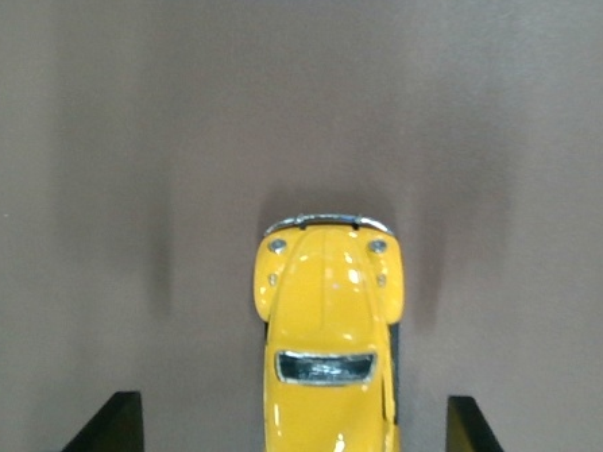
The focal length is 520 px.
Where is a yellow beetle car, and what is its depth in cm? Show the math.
Pixel: (328, 289)
Opposite edges: (265, 375), (397, 375)
Size in pixels = 397 − 265 = 132 px
Actual size ≈ 3.8 cm
Depth = focal length × actual size ÷ size in pixels = 520 × 3.8 ÷ 132 = 15.0 cm
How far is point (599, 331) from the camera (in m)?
0.179
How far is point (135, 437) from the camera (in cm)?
14.5
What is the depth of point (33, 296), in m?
0.186
